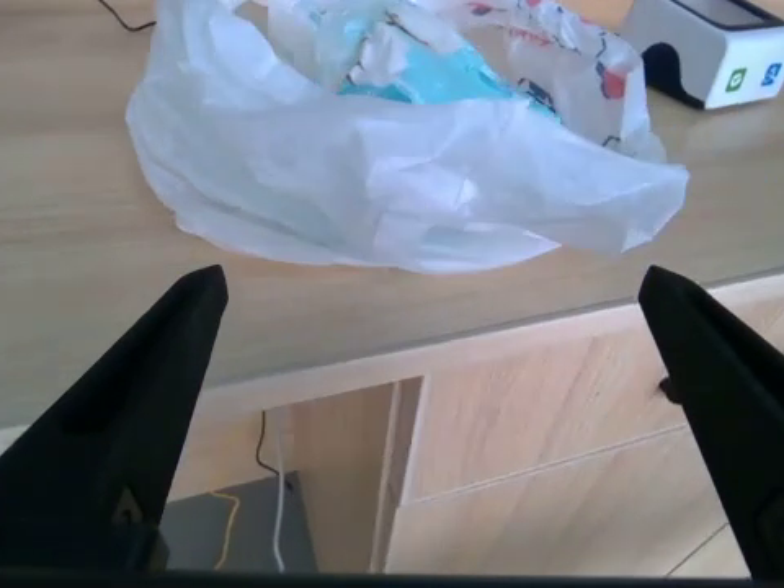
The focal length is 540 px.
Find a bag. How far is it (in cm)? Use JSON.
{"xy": [312, 177], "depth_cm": 19.6}
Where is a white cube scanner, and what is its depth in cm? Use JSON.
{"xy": [716, 46], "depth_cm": 40.2}
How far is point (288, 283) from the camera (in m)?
0.254
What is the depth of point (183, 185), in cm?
26.0
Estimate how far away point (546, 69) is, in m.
0.331
